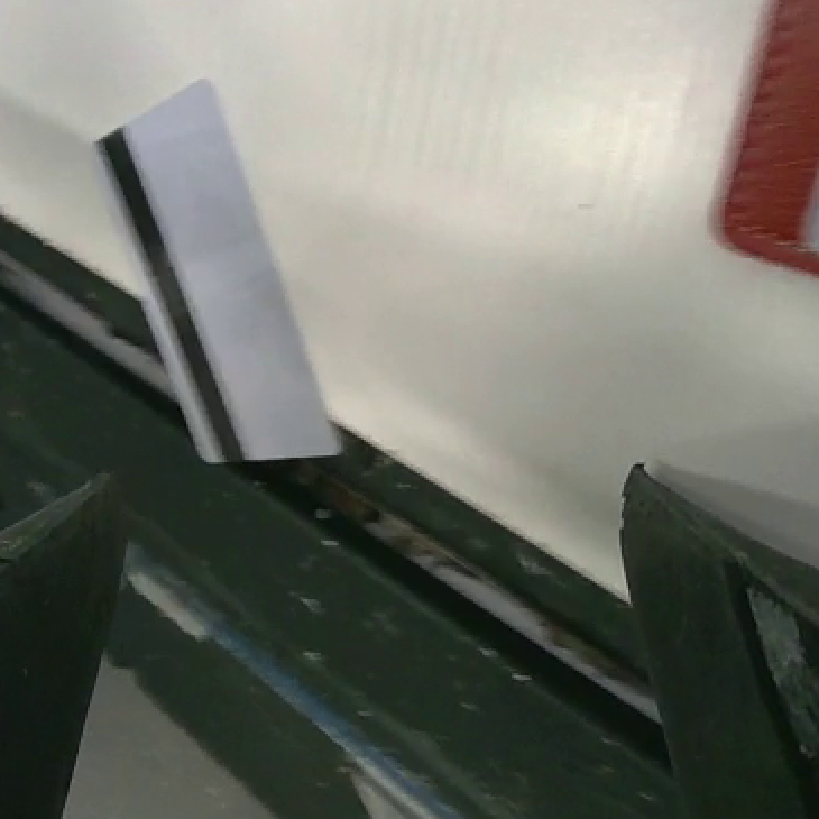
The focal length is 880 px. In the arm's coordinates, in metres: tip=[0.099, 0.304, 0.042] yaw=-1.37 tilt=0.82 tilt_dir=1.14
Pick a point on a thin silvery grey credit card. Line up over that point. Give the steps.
Thin silvery grey credit card: at (218, 310)
Where the gripper would land: (478, 440)
Gap right in the picture ~ -0.074 m
Gap up in the picture ~ 0.010 m
Picture right, in the arm's axes = (cos(yaw), sin(yaw)) = (cos(-1.37), sin(-1.37)) = (0.199, -0.980)
Picture up, in the arm's axes = (-sin(yaw), cos(yaw)) = (0.980, 0.199)
Move = gap right * picture right + gap up * picture up = -0.074 * (0.199, -0.980) + 0.010 * (0.980, 0.199) = (-0.005, 0.075) m
Goal = tip + move = (0.099, 0.304) + (-0.005, 0.075) = (0.094, 0.379) m
Distance to move = sqrt((-0.005)**2 + 0.075**2) = 0.075 m
Already lined up (within 0.02 m)? 0.075 >= 0.02, so no
